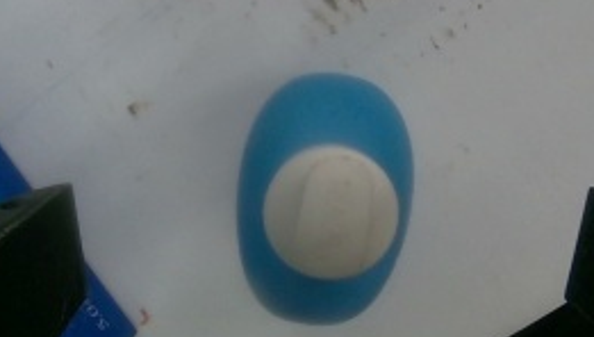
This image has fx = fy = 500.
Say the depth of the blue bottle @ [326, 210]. About 11.1cm.
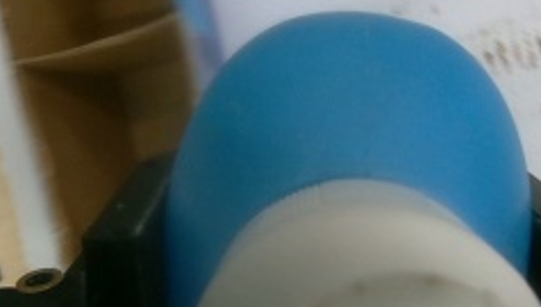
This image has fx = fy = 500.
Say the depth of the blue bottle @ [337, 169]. About 7.5cm.
